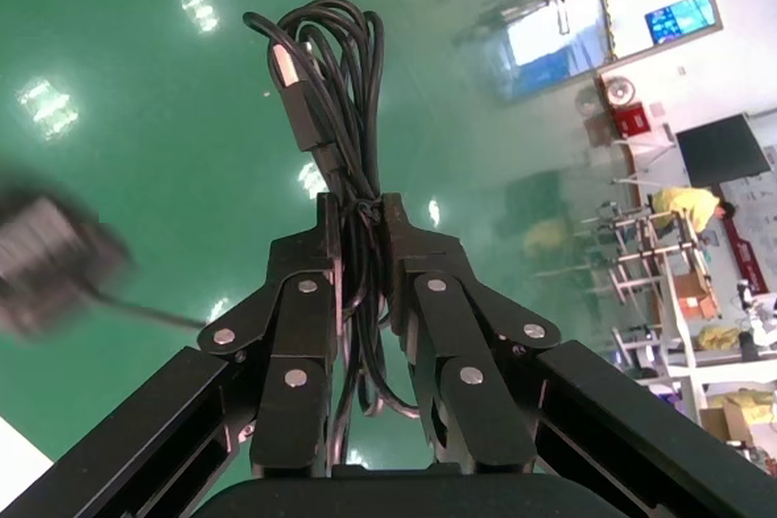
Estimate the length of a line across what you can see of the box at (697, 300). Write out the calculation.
Actual span ≈ 28.0 cm
Endpoints: (690, 273), (702, 318)
Span in the image = √((702 - 690)² + (318 - 273)²) = 47 px
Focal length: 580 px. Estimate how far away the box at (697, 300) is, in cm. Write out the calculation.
Depth = focal length × actual span / span in the image = 580 × 28.0 / 47 = 345.5 cm
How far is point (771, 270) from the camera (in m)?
4.104
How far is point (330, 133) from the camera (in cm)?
14.7
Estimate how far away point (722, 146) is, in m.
4.002
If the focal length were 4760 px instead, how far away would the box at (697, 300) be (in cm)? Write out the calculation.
Depth = focal length × actual span / span in the image = 4760 × 28.0 / 47 = 2835.7 cm
